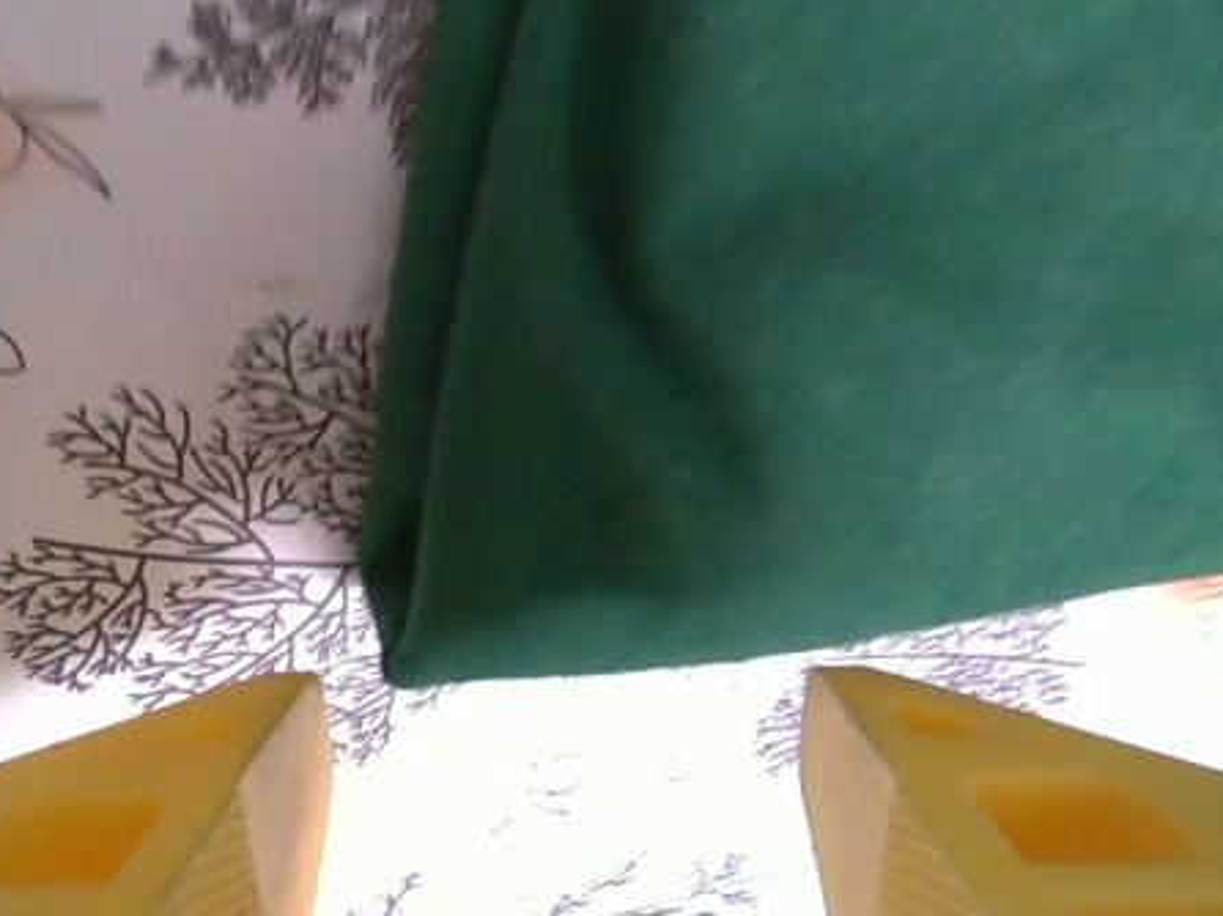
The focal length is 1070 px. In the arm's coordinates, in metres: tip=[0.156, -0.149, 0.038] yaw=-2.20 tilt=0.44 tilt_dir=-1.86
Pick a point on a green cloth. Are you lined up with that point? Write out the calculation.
Green cloth: pixel (906, 248)
Going straight down, the gripper lands at: (505, 629)
Gap right in the image ≈ 0.047 m
Gap up in the image ≈ 0.033 m
Image right, in the arm's axes = (cos(yaw), sin(yaw)) = (cos(-2.20), sin(-2.20)) = (-0.589, -0.808)
Image up, in the arm's axes = (-sin(yaw), cos(yaw)) = (0.808, -0.589)
Move = gap right × image right + gap up × image up = 0.047 × (-0.589, -0.808) + 0.033 × (0.808, -0.589) = (-0.001, -0.057) m
New position = tip + move = (0.156, -0.149) + (-0.001, -0.057) = (0.155, -0.206) m
Distance to move = √((-0.001)² + (-0.057)²) = 0.057 m
Lined up (within 0.02 m)? 0.057 ≥ 0.02, so no
